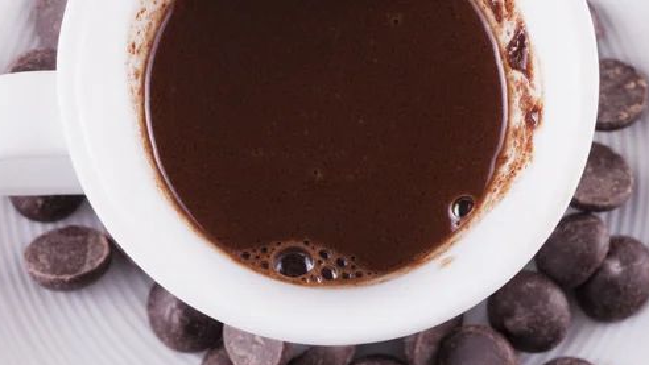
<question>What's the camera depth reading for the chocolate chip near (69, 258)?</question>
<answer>The chocolate chip near (69, 258) sits about 0.194 m away.</answer>
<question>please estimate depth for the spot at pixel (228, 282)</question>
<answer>Approximately 0.166 m.</answer>
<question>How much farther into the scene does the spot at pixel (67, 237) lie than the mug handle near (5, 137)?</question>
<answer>0.032 m more distance.</answer>
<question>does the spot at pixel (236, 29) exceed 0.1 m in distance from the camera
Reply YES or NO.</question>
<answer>YES.</answer>
